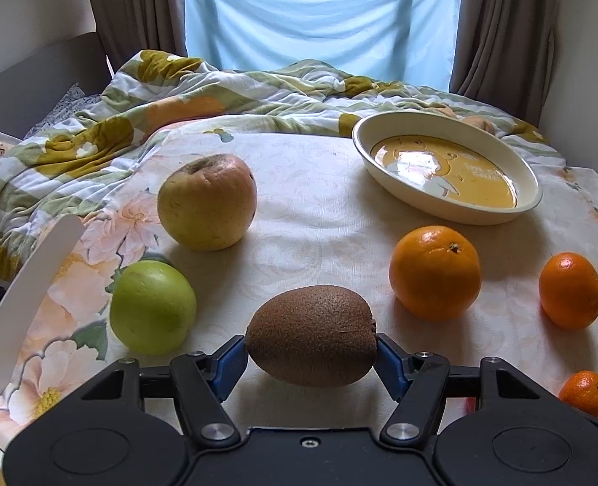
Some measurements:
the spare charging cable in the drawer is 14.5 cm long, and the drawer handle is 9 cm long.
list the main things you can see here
kiwi, apple, round green fruit, orange fruits, cream dish, quilt, curtains, gripper
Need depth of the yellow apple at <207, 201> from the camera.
18.3 cm.
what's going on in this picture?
a dark gripper with blue tips has a kiwi between its jaws, with several other fruits and a cream dish on a floral cloth and a rumpled quilt behind them.
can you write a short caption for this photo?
a gripper closes in on a kiwi, with other fruit spread out on a floral cloth.
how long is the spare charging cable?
the spare charging cable is 14.5 cm long.
